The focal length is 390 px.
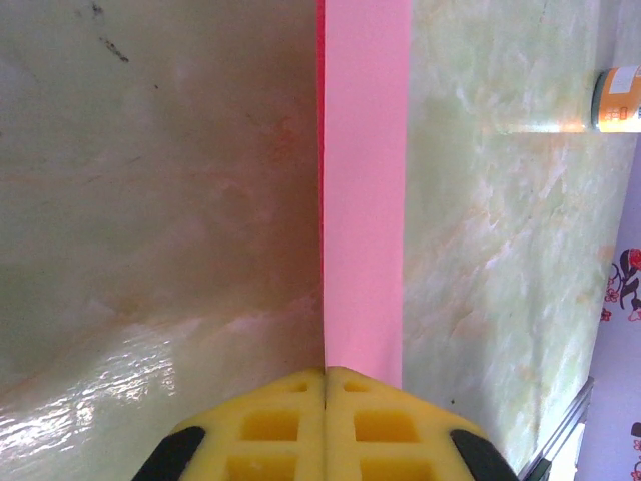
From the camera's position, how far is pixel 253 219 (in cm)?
11.9

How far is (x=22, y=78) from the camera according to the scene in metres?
0.08

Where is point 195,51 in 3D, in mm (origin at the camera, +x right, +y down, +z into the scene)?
(-31, -47, 97)

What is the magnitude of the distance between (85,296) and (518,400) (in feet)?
1.20

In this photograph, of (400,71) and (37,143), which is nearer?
(37,143)

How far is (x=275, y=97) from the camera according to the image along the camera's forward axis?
0.12m

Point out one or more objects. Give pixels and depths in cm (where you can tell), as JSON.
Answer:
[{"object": "bottle", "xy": [616, 100], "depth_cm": 31.7}, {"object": "paper", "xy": [363, 180]}]

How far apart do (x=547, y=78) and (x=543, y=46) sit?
0.90 inches

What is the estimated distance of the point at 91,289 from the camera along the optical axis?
9.1cm

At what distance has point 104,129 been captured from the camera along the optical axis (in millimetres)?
87

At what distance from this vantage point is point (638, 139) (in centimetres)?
49.4

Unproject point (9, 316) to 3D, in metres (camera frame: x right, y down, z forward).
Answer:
(-0.065, 0.016, 0.081)

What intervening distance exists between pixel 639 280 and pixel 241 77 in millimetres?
645

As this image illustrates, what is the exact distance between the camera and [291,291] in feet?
0.44

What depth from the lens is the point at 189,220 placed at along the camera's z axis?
10.5 centimetres

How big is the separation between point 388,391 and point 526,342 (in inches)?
11.94

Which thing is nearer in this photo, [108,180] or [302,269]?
[108,180]

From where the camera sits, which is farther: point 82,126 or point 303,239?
point 303,239
